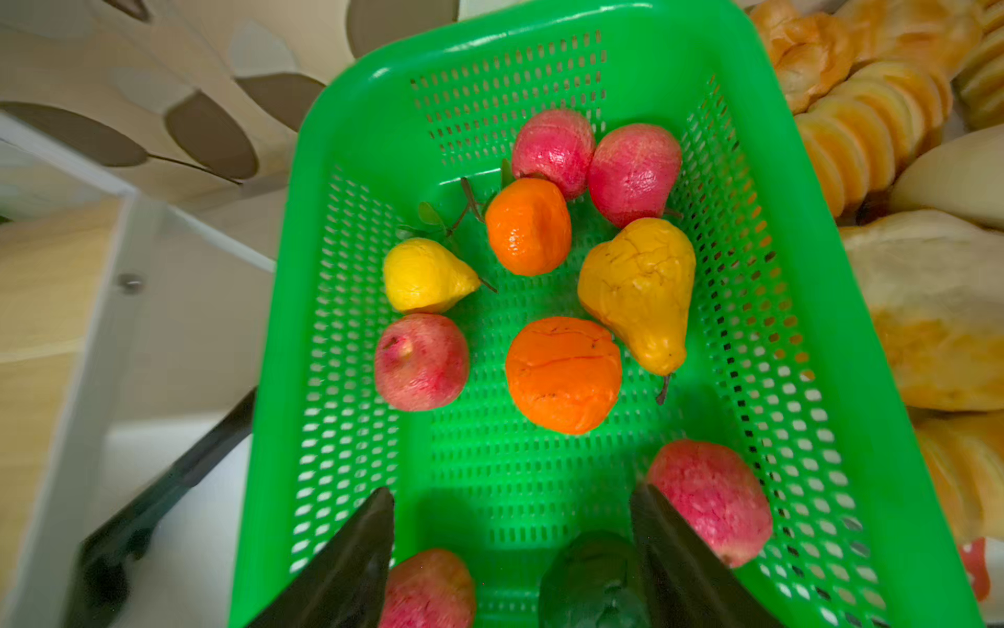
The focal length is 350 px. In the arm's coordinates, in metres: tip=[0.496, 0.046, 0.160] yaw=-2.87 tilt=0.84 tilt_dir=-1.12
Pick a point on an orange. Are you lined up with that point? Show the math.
Orange: at (562, 360)
Where the gripper would land if it went straight down: (553, 468)
Offset right in the picture ≈ 0.012 m
Offset up in the picture ≈ 0.054 m
Picture right, in the arm's axes = (cos(yaw), sin(yaw)) = (cos(-2.87), sin(-2.87)) = (-0.963, -0.268)
Picture up, in the arm's axes = (-sin(yaw), cos(yaw)) = (0.268, -0.963)
Move = offset right × picture right + offset up × picture up = 0.012 × (-0.963, -0.268) + 0.054 × (0.268, -0.963) = (0.003, -0.055) m
Target = tip + move = (0.496, 0.046) + (0.003, -0.055) = (0.499, -0.009) m
Length of the move = √(0.003² + (-0.055)²) = 0.055 m
Lined up (within 0.02 m)? 0.055 ≥ 0.02, so no
